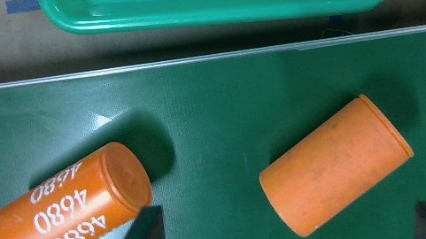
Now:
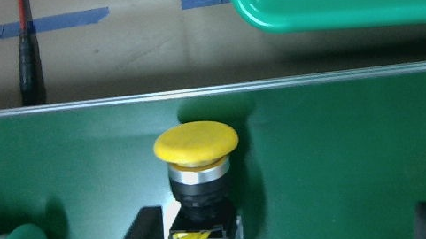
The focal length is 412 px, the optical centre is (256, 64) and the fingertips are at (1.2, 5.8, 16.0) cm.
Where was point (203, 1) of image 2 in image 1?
[26, 6]
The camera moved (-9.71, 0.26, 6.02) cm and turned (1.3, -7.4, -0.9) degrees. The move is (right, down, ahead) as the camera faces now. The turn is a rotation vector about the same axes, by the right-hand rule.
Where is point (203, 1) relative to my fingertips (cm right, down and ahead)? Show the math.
Match in image 1: (26, 6)
Lens distortion: small
With the camera's turn undone = (26, 6) rotated by (-1.3, 7.4, 0.9) degrees = (93, 16)
Parallax in x = 93 - 203 = -110 px
Pixels from centre = 93 - 256 = -163 px
Depth = (focal length * move right - pixels from centre * move ahead) / parallax = (412 * (-9.71) - (-163) * 6.02) / (-110) = (-4000.52 - (-981.26)) / (-110) = -3019.26 / (-110) = 27.4 cm
Right of the camera = (x - centre x) * depth / focal length = (203 - 256) * 27.4 / 412 = -3.5 cm
Down from the camera = (y - centre y) * depth / focal length = (1 - 64) * 27.4 / 412 = -4.2 cm
From the fingertips = (right, down, depth) - fingertips = (-3.5, -4.2, 27.4) - (1.2, 5.8, 16.0) = (-4.7, -10.0, 11.4) cm
Is that point where the fingertips would close? no
